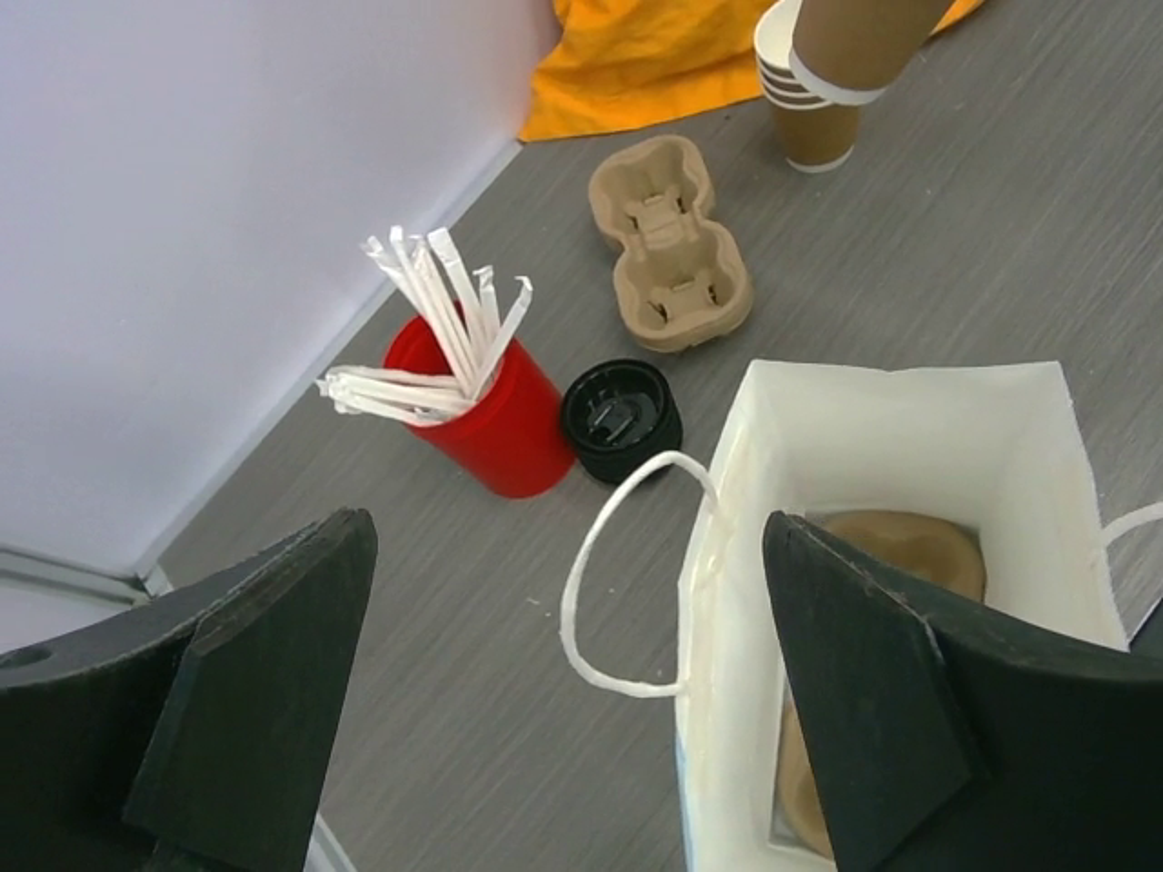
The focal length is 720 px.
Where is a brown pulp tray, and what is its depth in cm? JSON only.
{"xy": [684, 291], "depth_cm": 62.4}
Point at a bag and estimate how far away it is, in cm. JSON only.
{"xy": [978, 449], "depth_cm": 33.5}
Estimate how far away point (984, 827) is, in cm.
7.3
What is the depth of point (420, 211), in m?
0.798
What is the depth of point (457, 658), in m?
0.584
